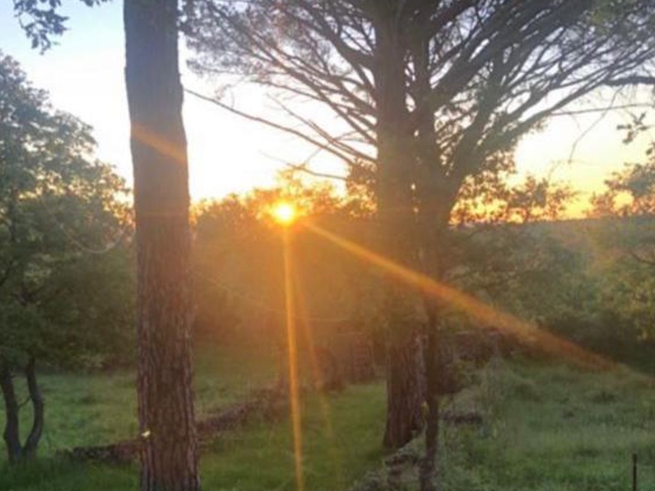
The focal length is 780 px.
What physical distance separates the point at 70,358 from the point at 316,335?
14.4 meters

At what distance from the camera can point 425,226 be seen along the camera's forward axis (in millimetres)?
9359

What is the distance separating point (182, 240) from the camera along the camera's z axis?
717 cm

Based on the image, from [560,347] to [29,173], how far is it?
81.2 ft

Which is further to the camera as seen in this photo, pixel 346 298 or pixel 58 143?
pixel 58 143

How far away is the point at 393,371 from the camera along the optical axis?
15061 millimetres

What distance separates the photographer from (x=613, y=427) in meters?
16.9

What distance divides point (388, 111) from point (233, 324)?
67.0 ft

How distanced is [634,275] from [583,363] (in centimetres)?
1544

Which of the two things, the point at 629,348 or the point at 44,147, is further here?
the point at 629,348

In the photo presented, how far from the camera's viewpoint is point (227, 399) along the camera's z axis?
22.0 m

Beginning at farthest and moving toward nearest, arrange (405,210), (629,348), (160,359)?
1. (629,348)
2. (405,210)
3. (160,359)

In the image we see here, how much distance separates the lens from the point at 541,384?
25249 millimetres

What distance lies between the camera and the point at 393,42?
44.5ft

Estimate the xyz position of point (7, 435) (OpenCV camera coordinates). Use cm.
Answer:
(-580, 344, 1333)

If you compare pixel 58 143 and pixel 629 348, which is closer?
pixel 58 143

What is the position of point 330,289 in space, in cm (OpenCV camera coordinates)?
(4, 80, 1421)

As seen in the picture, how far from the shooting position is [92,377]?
90.5 ft

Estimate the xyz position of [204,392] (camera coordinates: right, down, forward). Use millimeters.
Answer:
(-3795, 4573, 23613)

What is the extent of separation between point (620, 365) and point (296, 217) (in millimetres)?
20698

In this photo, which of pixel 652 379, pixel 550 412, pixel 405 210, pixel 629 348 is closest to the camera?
pixel 405 210

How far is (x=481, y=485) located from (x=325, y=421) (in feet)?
30.7

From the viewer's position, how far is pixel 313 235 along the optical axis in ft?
49.7
